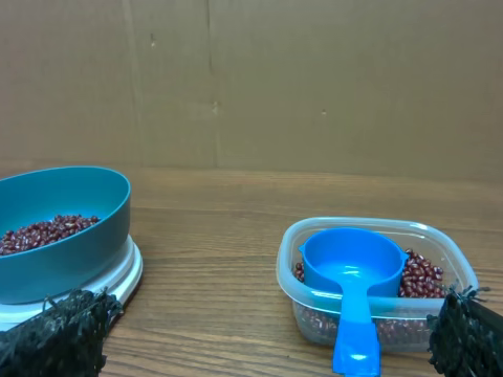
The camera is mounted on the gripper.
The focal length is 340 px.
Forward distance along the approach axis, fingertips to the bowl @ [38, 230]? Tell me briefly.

Around 21.2 centimetres forward.

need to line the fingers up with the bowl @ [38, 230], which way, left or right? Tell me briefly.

Left!

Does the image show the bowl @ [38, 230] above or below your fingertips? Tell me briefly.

The bowl @ [38, 230] appears above the fingertips in the image.

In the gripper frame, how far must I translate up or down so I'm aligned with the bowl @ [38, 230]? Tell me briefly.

Shift 10.7 centimetres down.

